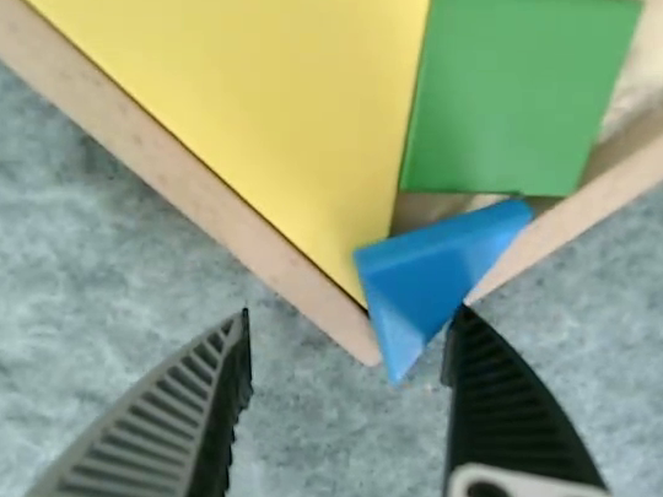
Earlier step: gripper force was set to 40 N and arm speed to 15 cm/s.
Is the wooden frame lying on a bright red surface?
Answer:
No, the surface under the frame is a mottled grey.
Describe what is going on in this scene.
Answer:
A gripper with ridged dark fingers is near the corner of a wooden tray holding coloured puzzle pieces. A yellow piece and a green piece are in the tray, while a blue triangular piece sits tilted over the corner. The tray rests on a mottled grey surface.
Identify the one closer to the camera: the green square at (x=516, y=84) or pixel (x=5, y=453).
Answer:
green square at (x=516, y=84)
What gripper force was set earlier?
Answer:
40 N
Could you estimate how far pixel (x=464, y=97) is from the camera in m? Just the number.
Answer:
0.098
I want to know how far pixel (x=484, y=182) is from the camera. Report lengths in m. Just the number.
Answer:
0.108
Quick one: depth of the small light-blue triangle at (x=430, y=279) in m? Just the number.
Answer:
0.109
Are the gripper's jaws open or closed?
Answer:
The jaws are open, with a gap between them.
